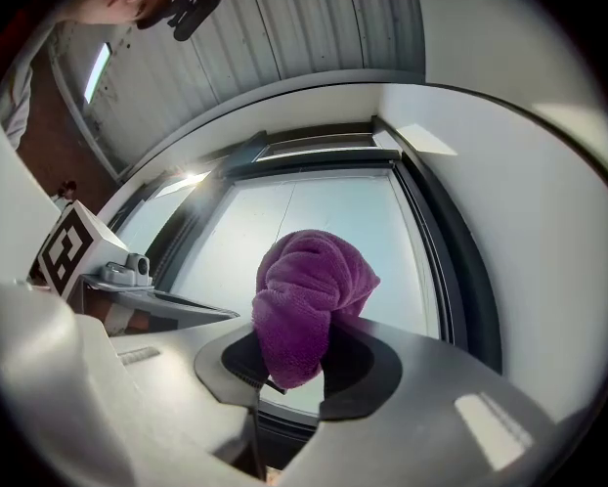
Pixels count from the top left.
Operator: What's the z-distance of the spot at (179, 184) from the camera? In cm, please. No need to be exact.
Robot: The depth is 111 cm.
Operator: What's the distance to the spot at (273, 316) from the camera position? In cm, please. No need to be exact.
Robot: Around 7 cm.
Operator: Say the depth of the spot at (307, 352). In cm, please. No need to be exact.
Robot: I'd say 7 cm.
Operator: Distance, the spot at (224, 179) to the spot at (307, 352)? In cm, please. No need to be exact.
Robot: Roughly 81 cm in a straight line.
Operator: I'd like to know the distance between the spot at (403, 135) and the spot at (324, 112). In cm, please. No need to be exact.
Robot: About 72 cm apart.
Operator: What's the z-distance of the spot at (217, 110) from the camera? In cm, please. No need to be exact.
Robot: It's 102 cm away.
